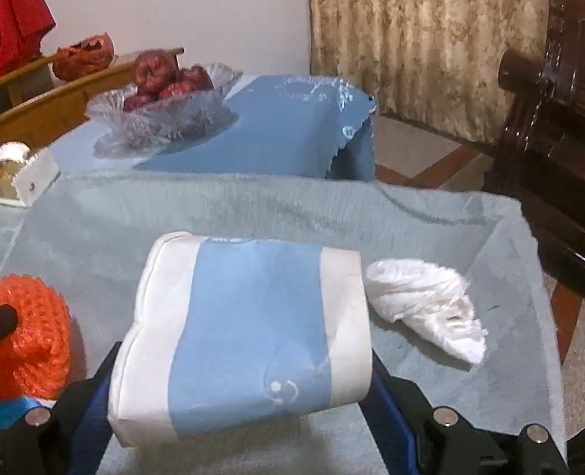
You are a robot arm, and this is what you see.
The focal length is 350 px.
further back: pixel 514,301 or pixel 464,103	Pixel 464,103
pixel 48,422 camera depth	2.2 inches
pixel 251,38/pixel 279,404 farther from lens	Pixel 251,38
